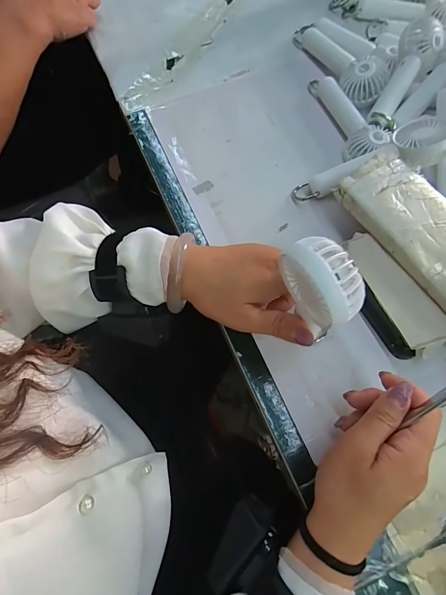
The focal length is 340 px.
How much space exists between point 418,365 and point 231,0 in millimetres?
582

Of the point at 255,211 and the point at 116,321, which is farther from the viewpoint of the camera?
the point at 255,211

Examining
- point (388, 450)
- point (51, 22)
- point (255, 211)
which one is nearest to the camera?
point (388, 450)

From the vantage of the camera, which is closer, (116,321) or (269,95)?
(116,321)

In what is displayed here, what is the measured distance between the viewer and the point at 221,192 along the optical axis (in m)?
0.395

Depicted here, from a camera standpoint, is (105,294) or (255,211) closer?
(105,294)

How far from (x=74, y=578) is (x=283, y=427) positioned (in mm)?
182

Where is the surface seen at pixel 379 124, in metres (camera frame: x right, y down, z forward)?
(0.182, -0.201, 0.399)

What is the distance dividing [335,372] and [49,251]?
27.3cm

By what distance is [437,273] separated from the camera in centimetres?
30.4

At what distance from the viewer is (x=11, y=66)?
15.36 inches

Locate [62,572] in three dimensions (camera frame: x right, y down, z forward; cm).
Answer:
(-8.3, 14.2, 17.7)

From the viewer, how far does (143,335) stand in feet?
1.033

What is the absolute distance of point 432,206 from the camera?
0.325 metres

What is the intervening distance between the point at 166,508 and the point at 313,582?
0.128 meters

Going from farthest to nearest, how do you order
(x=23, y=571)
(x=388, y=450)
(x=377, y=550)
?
(x=377, y=550) → (x=388, y=450) → (x=23, y=571)

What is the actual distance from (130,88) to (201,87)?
9.3 centimetres

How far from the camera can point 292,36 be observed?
1.617 feet

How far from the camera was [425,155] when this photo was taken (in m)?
0.348

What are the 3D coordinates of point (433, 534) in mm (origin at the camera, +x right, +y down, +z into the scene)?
(166, 186, 270)

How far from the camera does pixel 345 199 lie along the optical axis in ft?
1.115

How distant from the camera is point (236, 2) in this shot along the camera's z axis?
0.527 m

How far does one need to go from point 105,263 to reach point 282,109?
1.057ft
